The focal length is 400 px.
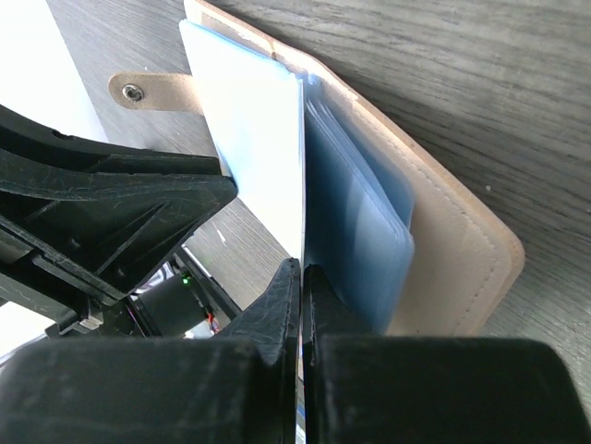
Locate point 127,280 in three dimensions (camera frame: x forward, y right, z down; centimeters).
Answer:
(20.7, -8.5, 3.0)

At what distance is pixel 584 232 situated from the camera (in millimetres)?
80

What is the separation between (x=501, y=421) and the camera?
30mm

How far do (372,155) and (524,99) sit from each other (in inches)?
1.57

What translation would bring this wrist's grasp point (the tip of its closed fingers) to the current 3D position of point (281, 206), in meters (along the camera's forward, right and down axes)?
(0.013, -0.009, -0.024)

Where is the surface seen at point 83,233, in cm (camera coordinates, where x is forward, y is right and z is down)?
(18.9, -9.9, 0.5)

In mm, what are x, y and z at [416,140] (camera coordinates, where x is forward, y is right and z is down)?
(106, 32, -22)

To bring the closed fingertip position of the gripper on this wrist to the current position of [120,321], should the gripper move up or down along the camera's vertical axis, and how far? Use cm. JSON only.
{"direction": "down", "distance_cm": 8.0}

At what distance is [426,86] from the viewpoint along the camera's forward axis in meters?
0.095

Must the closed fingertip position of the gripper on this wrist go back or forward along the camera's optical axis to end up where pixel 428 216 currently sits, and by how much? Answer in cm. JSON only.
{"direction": "back", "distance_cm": 5.2}

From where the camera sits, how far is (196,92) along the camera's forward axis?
0.190 m

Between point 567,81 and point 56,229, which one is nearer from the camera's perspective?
point 567,81

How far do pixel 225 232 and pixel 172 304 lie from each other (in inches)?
6.75

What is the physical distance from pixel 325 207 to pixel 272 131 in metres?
0.035

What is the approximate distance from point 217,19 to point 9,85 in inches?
18.80

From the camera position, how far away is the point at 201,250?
1.288 ft

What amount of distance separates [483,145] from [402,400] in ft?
0.246

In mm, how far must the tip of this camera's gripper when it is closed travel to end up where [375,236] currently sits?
51

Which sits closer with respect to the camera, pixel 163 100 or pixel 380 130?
pixel 380 130

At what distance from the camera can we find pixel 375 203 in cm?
10.1

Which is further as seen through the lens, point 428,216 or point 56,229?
point 56,229

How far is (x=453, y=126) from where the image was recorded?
9.4 cm

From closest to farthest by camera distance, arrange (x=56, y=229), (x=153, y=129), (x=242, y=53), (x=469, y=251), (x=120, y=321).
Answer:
(x=469, y=251) < (x=242, y=53) < (x=56, y=229) < (x=153, y=129) < (x=120, y=321)

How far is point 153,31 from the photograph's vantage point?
22.3 centimetres

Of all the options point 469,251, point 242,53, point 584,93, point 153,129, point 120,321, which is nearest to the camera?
point 584,93

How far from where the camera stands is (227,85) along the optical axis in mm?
157

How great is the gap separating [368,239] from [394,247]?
1.1 cm
